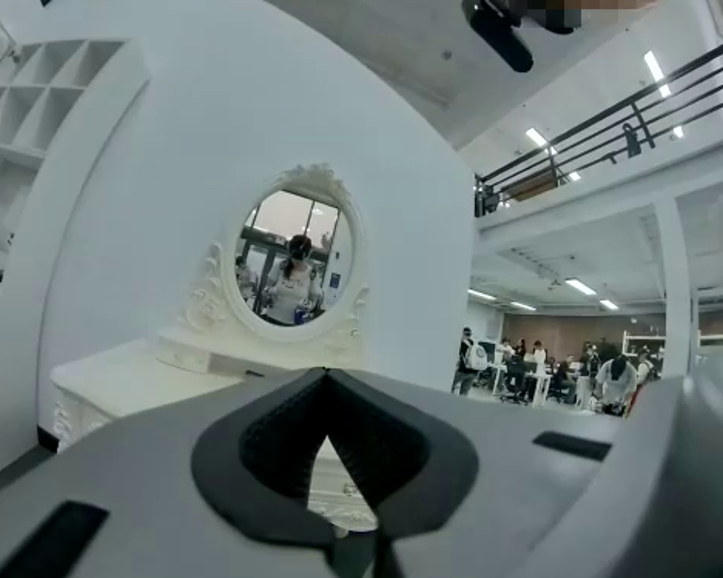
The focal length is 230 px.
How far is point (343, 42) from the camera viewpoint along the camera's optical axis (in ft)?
9.508

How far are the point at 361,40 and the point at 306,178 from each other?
4.482 meters

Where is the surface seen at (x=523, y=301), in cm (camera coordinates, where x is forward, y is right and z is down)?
(565.7, 421.0, 40.6)

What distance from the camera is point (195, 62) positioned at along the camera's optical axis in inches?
25.18

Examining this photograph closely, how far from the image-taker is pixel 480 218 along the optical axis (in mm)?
3538

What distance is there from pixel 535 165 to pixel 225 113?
405.9 centimetres

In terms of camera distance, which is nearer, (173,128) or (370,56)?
(173,128)

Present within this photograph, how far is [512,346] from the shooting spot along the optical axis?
19.893 ft

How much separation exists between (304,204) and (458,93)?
4992 millimetres

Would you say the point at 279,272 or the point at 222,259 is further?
the point at 279,272

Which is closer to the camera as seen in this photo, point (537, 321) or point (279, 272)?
point (279, 272)

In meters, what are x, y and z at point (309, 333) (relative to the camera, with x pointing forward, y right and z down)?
(0.831, -0.186, 0.165)

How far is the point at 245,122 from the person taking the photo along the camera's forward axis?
0.754 metres

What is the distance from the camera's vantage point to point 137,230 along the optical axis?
1.980 ft

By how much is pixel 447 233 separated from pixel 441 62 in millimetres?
4362

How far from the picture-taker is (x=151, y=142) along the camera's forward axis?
602 mm

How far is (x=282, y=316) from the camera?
83.1cm

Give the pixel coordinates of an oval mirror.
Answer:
[295, 255]

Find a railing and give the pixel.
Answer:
[623,130]
